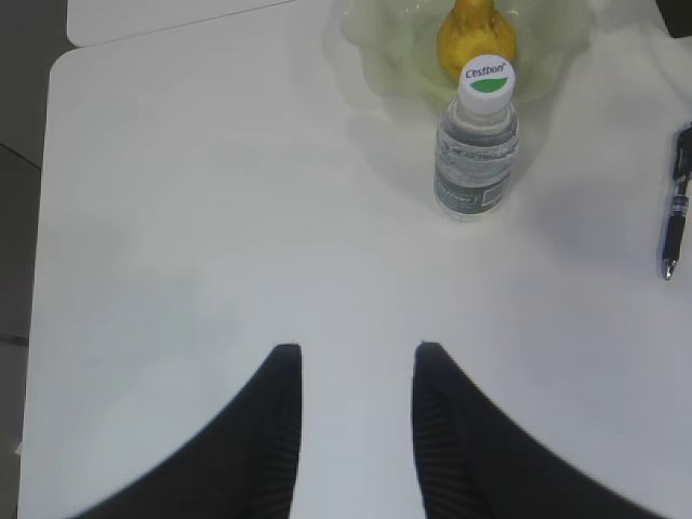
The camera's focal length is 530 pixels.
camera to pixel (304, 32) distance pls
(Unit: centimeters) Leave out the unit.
56.8

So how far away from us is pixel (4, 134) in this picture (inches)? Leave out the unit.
44.7

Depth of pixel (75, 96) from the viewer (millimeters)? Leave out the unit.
590

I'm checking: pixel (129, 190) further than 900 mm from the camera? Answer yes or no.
no

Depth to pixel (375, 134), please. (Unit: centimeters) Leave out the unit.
51.3

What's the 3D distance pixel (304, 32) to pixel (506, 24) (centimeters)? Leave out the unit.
21.1

